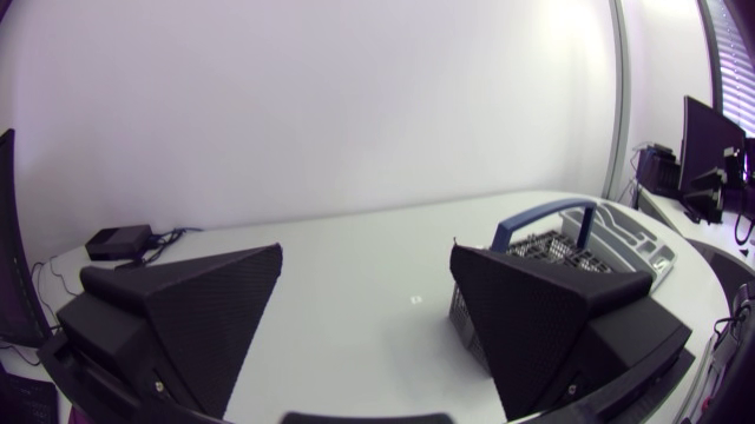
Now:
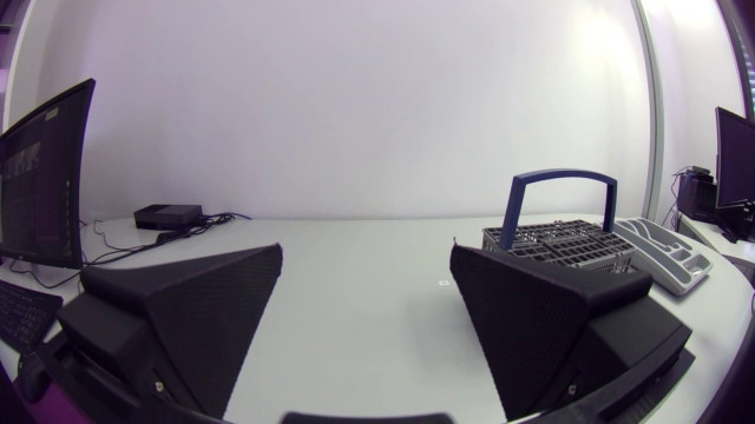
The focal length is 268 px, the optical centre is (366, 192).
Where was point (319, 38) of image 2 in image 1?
[257, 23]
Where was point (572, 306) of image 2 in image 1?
on the gripper
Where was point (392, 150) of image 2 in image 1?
[345, 143]
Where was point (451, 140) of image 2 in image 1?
[408, 128]
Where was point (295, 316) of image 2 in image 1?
[279, 363]
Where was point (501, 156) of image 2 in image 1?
[461, 140]
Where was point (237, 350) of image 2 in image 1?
on the gripper
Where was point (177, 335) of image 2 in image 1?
on the gripper
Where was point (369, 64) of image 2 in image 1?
[316, 49]
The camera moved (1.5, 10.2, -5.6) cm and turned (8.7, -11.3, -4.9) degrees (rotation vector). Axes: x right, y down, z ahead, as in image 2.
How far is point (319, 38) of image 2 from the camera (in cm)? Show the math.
In image 1: (257, 23)
Lens distortion: too large to triangulate
Estimated depth ≈ 68.6 cm
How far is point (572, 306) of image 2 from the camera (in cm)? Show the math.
In image 1: it moves with the camera, so can't triangulate
Estimated depth ≈ 4.1 cm
